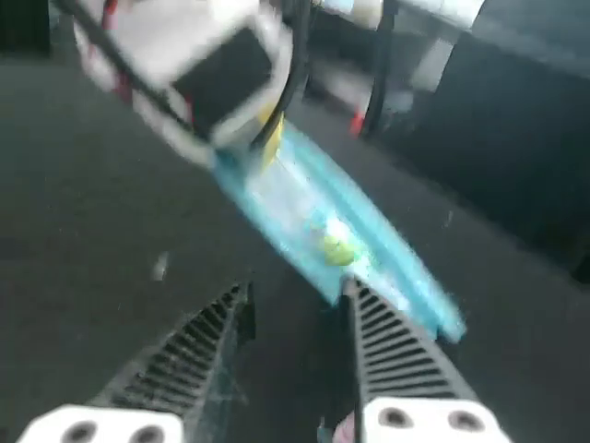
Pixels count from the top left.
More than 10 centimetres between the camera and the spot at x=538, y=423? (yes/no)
yes
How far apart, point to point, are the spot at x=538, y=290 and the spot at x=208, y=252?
28.0 centimetres
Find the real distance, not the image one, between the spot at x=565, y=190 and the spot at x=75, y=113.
62.8 centimetres
